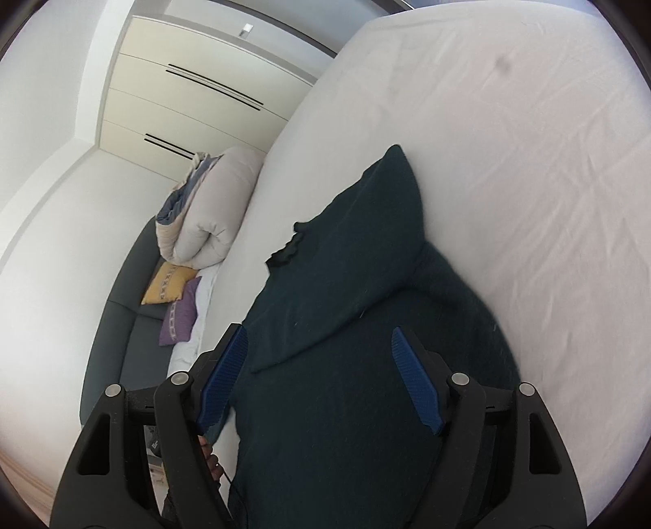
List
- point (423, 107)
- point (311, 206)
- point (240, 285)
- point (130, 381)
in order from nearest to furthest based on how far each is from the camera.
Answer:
point (423, 107)
point (311, 206)
point (240, 285)
point (130, 381)

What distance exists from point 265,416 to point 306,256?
0.840 ft

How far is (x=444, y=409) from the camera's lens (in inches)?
2.44

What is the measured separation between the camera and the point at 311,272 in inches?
13.84

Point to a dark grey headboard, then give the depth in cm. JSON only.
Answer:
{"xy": [118, 309], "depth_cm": 131.0}

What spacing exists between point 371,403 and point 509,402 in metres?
0.146

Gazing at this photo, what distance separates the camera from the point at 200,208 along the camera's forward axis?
110.4 cm

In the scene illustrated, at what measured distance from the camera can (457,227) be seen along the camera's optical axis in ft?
0.591

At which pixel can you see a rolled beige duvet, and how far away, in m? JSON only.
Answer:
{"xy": [212, 208], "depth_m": 1.113}

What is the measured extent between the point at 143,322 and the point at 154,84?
2.053 m

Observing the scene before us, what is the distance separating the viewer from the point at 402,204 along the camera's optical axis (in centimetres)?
23.8

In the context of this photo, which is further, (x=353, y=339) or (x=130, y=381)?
(x=130, y=381)

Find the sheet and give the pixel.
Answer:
[529, 143]

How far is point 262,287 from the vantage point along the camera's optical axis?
537mm

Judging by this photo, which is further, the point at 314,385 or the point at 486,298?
the point at 314,385

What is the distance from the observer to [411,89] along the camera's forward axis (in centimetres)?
28.4

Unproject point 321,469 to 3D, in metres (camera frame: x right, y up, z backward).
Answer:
(0.001, -0.213, -0.193)

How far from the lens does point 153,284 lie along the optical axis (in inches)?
57.41

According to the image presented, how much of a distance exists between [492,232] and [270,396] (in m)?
0.347

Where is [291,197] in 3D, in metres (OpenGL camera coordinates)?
(-0.071, 0.163, -0.595)
